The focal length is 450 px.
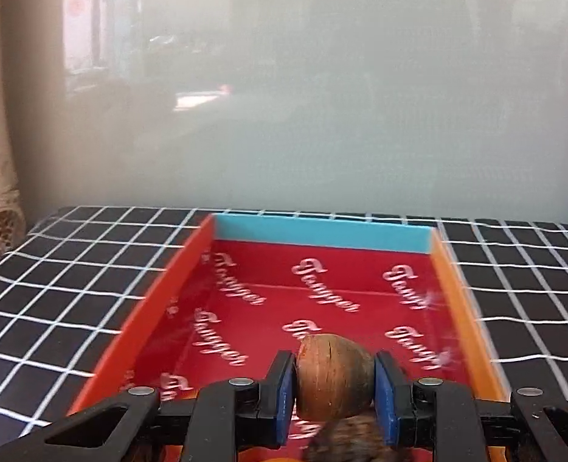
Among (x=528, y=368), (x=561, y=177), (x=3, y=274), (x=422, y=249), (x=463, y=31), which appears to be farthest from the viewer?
(x=561, y=177)

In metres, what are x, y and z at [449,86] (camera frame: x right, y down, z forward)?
(0.183, -0.166, 0.472)

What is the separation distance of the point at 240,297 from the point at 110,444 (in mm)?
261

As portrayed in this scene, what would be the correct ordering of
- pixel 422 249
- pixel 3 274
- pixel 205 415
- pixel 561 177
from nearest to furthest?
1. pixel 205 415
2. pixel 422 249
3. pixel 3 274
4. pixel 561 177

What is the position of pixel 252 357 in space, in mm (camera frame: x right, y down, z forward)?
(-20, 76, 271)

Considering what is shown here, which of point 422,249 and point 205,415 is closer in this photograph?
point 205,415

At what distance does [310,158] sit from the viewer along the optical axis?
20.70 inches

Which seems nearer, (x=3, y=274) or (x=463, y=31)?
(x=3, y=274)

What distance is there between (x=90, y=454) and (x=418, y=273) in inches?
11.48

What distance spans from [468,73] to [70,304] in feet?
1.516

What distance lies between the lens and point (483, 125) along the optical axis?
482 mm

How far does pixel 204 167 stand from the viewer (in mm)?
546

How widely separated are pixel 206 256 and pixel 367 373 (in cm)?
21.0

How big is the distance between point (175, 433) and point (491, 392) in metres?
0.132

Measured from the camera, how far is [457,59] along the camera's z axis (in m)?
0.459

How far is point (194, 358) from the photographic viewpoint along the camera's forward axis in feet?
0.881

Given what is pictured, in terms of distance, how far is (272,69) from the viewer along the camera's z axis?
0.493m

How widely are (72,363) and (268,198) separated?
335 millimetres

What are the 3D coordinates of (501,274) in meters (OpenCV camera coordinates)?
(0.192, 0.037, 0.369)

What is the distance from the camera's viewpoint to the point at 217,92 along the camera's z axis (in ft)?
1.677

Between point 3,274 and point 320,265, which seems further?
point 3,274

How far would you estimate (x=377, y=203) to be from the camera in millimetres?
533

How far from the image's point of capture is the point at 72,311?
0.318 meters
